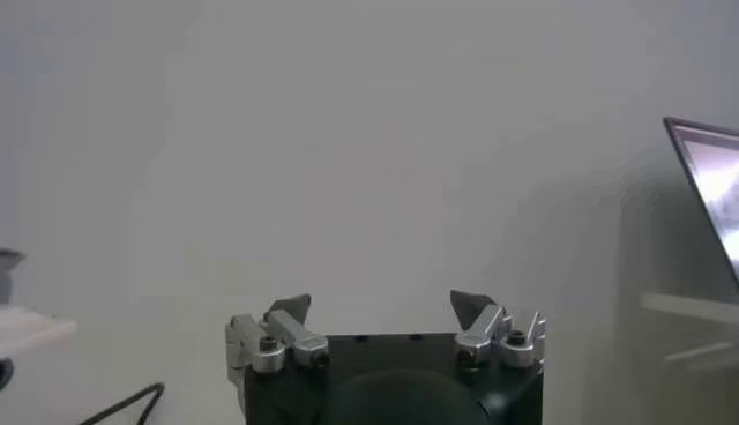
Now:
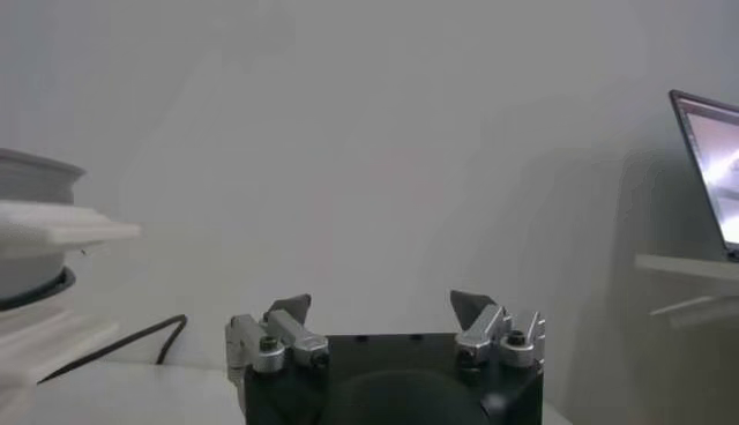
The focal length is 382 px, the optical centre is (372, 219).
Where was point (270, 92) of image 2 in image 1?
[250, 142]
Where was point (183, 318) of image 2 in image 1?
[159, 386]
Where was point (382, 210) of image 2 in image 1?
[370, 257]
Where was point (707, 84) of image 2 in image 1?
[701, 109]
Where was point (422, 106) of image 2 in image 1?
[407, 147]
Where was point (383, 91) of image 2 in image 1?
[367, 134]
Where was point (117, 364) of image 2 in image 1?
out of view
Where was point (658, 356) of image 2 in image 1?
[677, 399]
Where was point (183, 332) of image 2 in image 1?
[160, 398]
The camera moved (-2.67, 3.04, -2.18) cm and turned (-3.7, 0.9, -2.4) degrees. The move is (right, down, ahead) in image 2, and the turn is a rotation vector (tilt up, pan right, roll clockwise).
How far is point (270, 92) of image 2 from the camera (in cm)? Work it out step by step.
In image 1: (250, 142)
Lens distortion: small
With the camera's turn undone = (250, 142) rotated by (3.7, -0.9, 2.4) degrees = (245, 110)
Disparity in x = 245 - 270 = -25 px
Pixels from centre = 245 - 372 = -127 px
Depth = (focal length × move right - pixels from centre × move ahead) / disparity = (382 × (-2.67) - (-127) × (-2.18)) / (-25) = (-1019.94 - 276.86) / (-25) = -1296.8 / (-25) = 51.9 cm
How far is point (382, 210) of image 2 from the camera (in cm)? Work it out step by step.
In image 1: (370, 257)
Lens distortion: small
With the camera's turn undone = (370, 257) rotated by (3.7, -0.9, 2.4) degrees = (363, 232)
Disparity in y = 232 - 210 = 22 px
Pixels from centre = 232 - 219 = 13 px
Depth = (focal length × move down - pixels from centre × move ahead) / disparity = (382 × 3.04 - 13 × (-2.18)) / 22 = (1161.28 - (-28.34)) / 22 = 1189.62 / 22 = 54.1 cm
